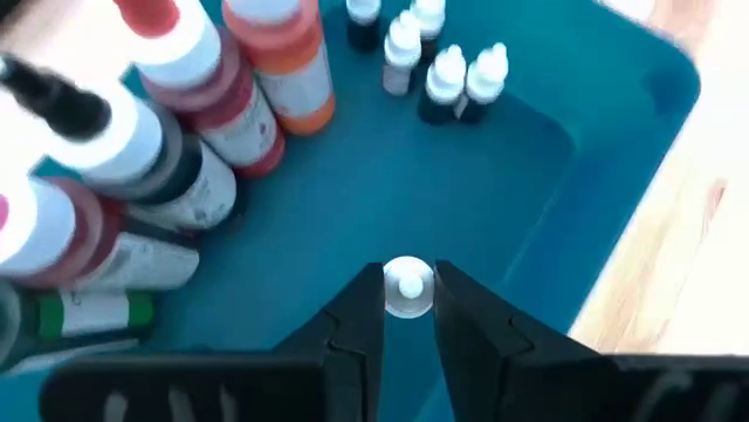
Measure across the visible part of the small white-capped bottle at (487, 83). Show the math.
True size ≈ 1.8 cm
Opposite edges: (467, 77), (502, 89)
Apparent size = √((502 - 467)² + (89 - 77)²) = 37 px
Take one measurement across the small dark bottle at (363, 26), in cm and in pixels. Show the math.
True size ≈ 1.7 cm
Opposite edges: (348, 26), (379, 26)
Apparent size = 379 - 348 = 31 px
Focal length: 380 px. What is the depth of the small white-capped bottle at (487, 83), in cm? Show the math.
Distance from the camera = focal length × true size / apparent size = 380 × 1.8 / 37 = 18.5 cm
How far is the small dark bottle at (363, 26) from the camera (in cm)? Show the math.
Distance from the camera = focal length × true size / apparent size = 380 × 1.7 / 31 = 20.8 cm
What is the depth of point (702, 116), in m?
0.214
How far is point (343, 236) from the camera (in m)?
0.196
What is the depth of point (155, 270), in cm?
15.2
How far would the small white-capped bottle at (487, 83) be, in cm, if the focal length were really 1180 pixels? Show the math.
Distance from the camera = focal length × true size / apparent size = 1180 × 1.8 / 37 = 57.4 cm
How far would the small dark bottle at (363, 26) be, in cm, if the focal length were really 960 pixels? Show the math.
Distance from the camera = focal length × true size / apparent size = 960 × 1.7 / 31 = 52.6 cm
